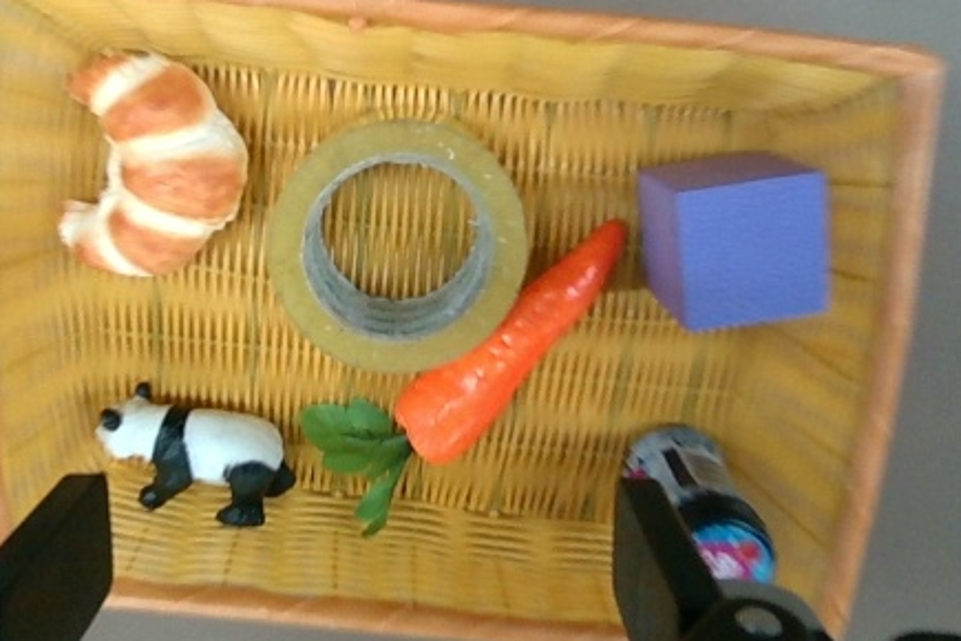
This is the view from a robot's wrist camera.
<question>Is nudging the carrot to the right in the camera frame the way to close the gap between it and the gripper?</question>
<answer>No</answer>
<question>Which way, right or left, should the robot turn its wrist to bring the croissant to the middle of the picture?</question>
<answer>Left</answer>
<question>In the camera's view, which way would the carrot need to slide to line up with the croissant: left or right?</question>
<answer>Left</answer>
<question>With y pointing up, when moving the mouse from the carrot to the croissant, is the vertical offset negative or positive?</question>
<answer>Positive</answer>
